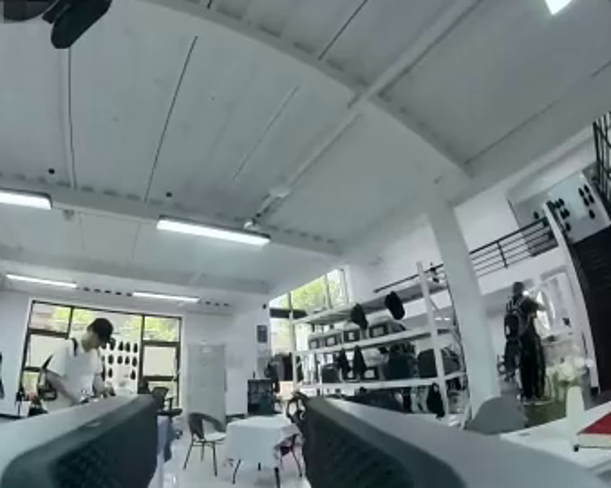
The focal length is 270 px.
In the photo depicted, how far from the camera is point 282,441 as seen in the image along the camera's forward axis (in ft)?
7.428

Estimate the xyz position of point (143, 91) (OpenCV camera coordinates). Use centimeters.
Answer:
(-101.5, -105.7, 149.1)

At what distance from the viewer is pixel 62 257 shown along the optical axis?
309.2 cm

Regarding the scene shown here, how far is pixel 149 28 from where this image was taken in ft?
3.684

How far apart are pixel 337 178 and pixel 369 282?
594.9 cm

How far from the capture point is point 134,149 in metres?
1.892

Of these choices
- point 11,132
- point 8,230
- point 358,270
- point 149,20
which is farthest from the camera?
point 358,270

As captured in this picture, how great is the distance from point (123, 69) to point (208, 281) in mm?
3713

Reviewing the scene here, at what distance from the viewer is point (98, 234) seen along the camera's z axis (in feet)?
9.292

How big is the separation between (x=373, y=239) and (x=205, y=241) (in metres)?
2.146

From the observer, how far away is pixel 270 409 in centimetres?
566.2

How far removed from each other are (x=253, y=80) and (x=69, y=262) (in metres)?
3.805

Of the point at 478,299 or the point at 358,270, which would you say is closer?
the point at 478,299

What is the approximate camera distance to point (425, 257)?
7029 mm

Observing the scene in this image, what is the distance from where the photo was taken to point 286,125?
6.648ft

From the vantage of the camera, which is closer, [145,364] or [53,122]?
[53,122]

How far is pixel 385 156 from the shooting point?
250.1 cm

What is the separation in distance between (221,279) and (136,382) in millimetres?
3066

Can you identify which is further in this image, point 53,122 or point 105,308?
point 105,308

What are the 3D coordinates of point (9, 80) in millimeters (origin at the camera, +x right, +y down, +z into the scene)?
(-1865, -1194, 1006)

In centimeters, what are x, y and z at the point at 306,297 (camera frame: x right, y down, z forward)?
(4.9, 141.3, 728.2)

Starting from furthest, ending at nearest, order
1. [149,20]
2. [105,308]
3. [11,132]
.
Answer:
[105,308] > [11,132] > [149,20]

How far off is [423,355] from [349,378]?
3.170ft
